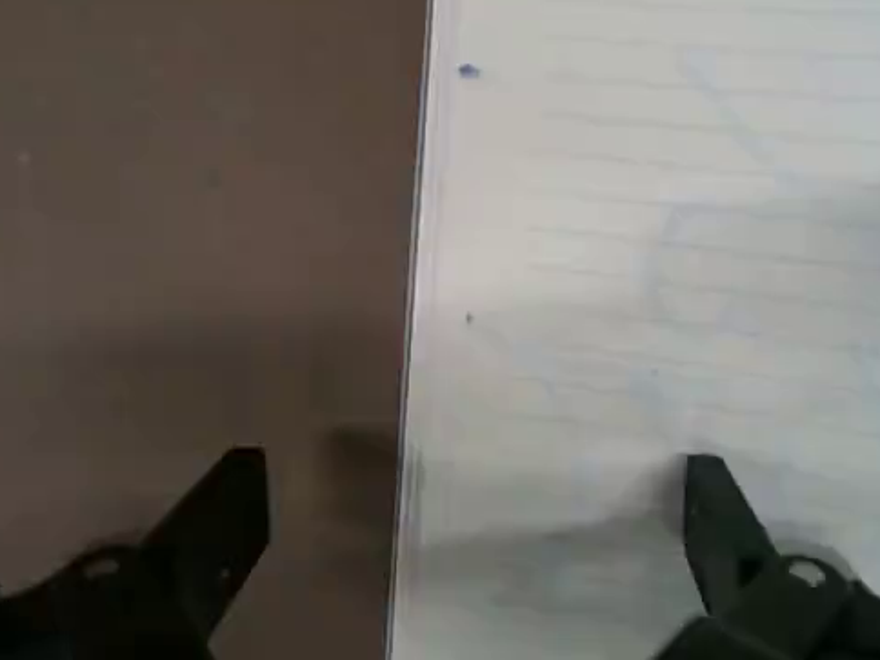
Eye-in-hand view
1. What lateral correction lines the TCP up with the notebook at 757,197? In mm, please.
Maybe 57 mm to the right.
